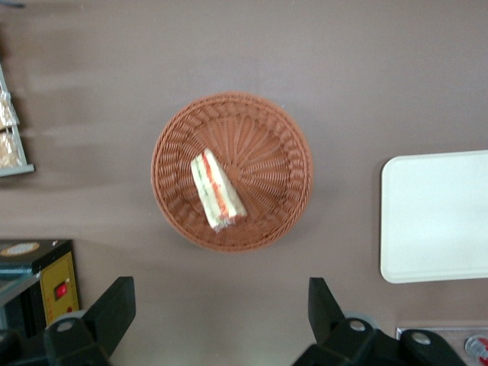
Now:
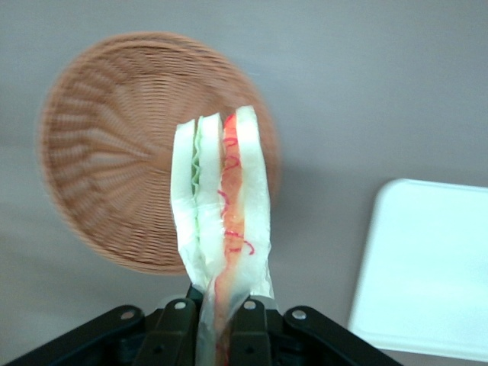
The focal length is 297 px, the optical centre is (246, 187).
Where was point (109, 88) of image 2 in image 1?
[188, 132]
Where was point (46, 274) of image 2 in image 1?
[153, 273]
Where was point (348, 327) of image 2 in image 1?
[379, 272]
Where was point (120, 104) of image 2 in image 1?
[196, 142]
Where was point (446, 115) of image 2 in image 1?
[415, 109]
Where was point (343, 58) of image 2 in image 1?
[339, 85]
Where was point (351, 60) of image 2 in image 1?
[344, 86]
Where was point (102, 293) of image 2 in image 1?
[196, 280]
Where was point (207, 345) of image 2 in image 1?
moved
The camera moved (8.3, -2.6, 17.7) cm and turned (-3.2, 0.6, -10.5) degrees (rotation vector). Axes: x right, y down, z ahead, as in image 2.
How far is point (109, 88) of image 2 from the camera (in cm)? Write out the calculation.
Same point in image 1: (188, 132)
Lens distortion: small
Corrected for the turn = (188, 132) rotated by (3.2, -0.6, 10.5) degrees = (197, 104)
Shift in x = 197 - 109 = 88 px
Pixels from centre = 197 - 246 = -49 px
Depth = (focal length * move right - pixels from centre * move ahead) / shift = (297 * 8.3 - (-49) * 17.7) / 88 = (2465.1 - (-867.3)) / 88 = 3332.4 / 88 = 37.9 cm
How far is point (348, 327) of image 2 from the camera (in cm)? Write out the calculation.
Same point in image 1: (379, 272)
Lens distortion: small
Corrected for the turn = (379, 272) rotated by (3.2, -0.6, 10.5) degrees = (357, 276)
Shift in y = 276 - 327 = -51 px
Pixels from centre = 276 - 187 = 89 px
Depth = (focal length * move down - pixels from centre * move ahead) / shift = (297 * (-2.6) - 89 * 17.7) / (-51) = (-772.2 - 1575.3) / (-51) = -2347.5 / (-51) = 46.0 cm
